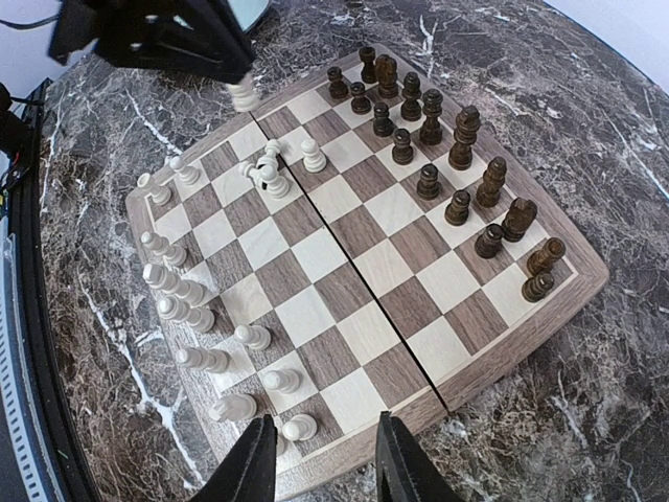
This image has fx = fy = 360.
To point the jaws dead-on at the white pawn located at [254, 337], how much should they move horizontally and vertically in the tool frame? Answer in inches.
left 1.7, down 2.0
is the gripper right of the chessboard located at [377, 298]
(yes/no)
No.
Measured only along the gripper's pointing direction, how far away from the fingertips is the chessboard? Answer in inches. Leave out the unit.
4.8
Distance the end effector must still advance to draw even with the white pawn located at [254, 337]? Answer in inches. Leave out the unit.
4.1
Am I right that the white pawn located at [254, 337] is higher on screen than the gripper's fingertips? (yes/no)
Yes.
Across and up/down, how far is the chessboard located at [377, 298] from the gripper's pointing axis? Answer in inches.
right 1.2, down 1.3
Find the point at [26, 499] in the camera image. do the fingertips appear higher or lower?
Higher.
